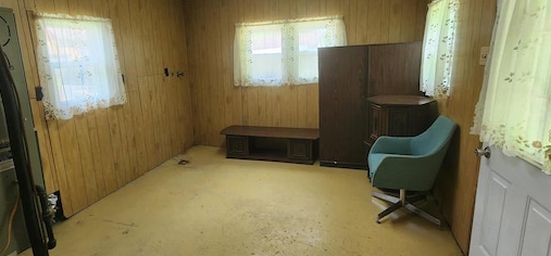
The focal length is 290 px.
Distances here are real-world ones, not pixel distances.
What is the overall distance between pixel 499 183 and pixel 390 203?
1.31 metres

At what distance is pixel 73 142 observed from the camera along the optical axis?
272 cm

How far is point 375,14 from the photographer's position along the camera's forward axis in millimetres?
3682

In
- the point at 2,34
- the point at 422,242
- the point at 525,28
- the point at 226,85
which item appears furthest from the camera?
the point at 226,85

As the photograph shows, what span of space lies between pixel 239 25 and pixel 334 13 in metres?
1.34

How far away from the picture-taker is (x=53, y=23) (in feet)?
7.89

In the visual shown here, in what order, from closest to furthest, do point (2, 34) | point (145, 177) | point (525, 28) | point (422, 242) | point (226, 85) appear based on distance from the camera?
1. point (2, 34)
2. point (525, 28)
3. point (422, 242)
4. point (145, 177)
5. point (226, 85)

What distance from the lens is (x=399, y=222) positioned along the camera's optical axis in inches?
100

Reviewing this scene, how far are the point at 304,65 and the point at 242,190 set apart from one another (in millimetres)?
1910

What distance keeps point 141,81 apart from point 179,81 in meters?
0.84

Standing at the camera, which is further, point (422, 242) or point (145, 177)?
point (145, 177)

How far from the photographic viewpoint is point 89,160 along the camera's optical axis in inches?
115

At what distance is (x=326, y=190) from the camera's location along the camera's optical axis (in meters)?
3.16

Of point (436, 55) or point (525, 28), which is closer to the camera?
point (525, 28)

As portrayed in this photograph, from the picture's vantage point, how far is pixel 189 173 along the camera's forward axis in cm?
372

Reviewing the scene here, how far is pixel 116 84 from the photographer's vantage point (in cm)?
311

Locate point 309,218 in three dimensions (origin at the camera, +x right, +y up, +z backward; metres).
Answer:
(0.30, -0.81, -2.64)

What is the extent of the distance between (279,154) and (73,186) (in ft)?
8.20

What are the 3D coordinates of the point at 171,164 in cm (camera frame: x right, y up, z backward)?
(-148, -51, -403)

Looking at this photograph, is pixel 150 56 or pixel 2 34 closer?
pixel 2 34

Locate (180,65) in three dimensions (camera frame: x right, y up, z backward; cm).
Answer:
(-146, 97, -435)

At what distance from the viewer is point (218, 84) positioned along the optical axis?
4485 mm

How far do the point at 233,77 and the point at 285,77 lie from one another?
0.85 meters
